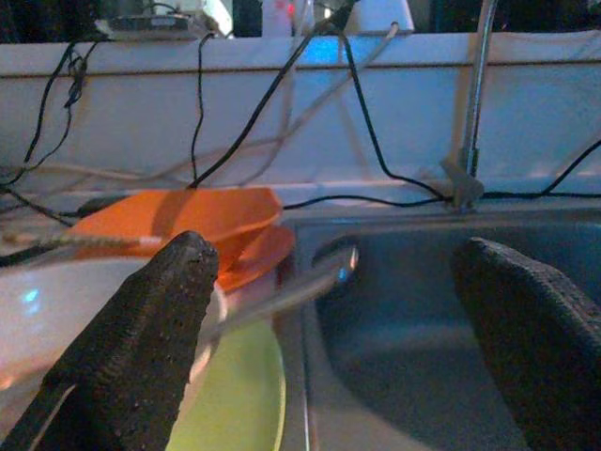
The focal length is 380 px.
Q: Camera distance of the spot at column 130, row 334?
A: It's 6.2 centimetres away.
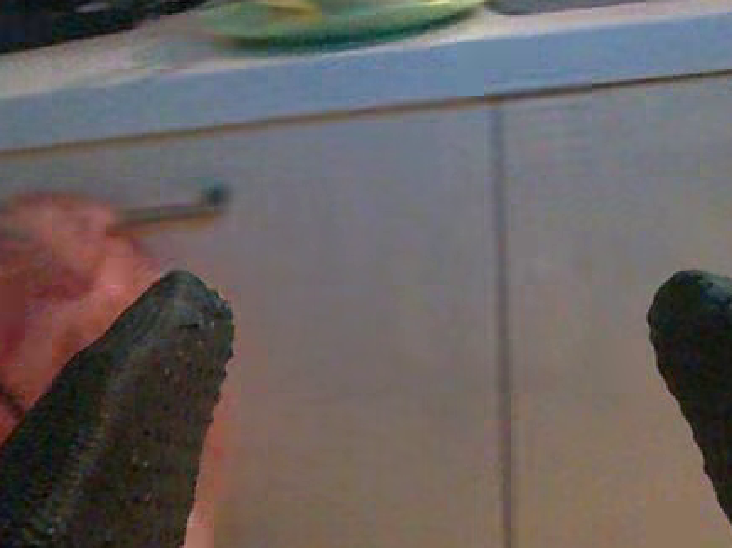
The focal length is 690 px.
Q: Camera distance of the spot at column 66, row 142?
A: It's 45.9 centimetres away.
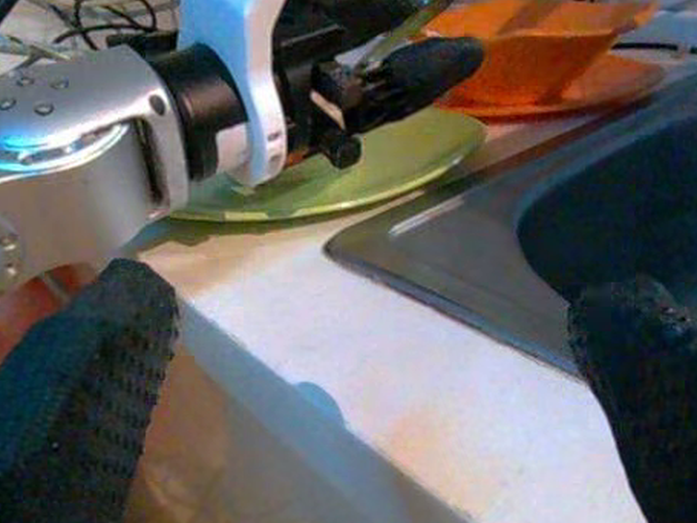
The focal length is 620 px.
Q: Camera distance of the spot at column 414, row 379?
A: It's 19.8 centimetres away.
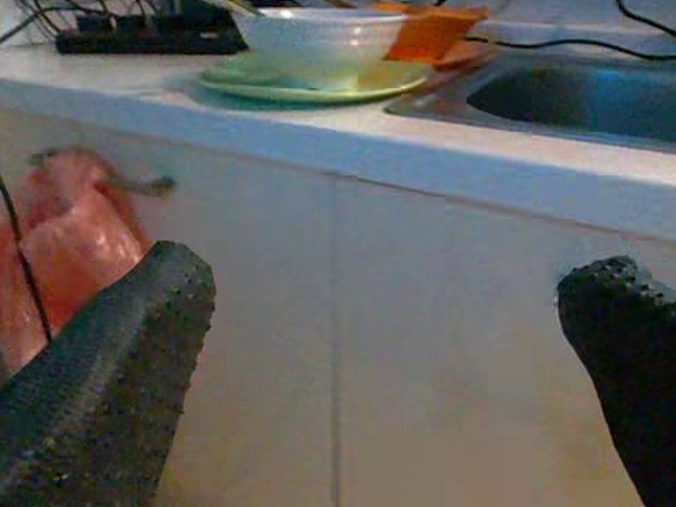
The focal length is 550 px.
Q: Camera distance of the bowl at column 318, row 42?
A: It's 45.5 centimetres away.
